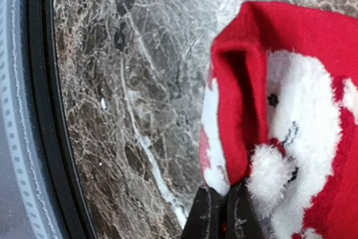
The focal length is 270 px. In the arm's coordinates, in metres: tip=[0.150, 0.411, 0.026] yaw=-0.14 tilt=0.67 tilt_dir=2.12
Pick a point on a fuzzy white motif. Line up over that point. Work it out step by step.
Fuzzy white motif: pixel (298, 128)
Where the gripper would land: (242, 183)
Error right in the picture ≈ 0.020 m
Error up in the picture ≈ 0.023 m
Picture right, in the arm's axes = (cos(yaw), sin(yaw)) = (cos(-0.14), sin(-0.14)) = (0.990, -0.140)
Picture up, in the arm's axes = (-sin(yaw), cos(yaw)) = (0.140, 0.990)
Move = error right * picture right + error up * picture up = 0.020 * (0.990, -0.140) + 0.023 * (0.140, 0.990) = (0.023, 0.020) m
Goal = tip + move = (0.150, 0.411) + (0.023, 0.020) = (0.173, 0.431) m
Length of the move = sqrt(0.023^2 + 0.020^2) = 0.030 m
Lined up already (within 0.02 m)? 0.030 >= 0.02, so no
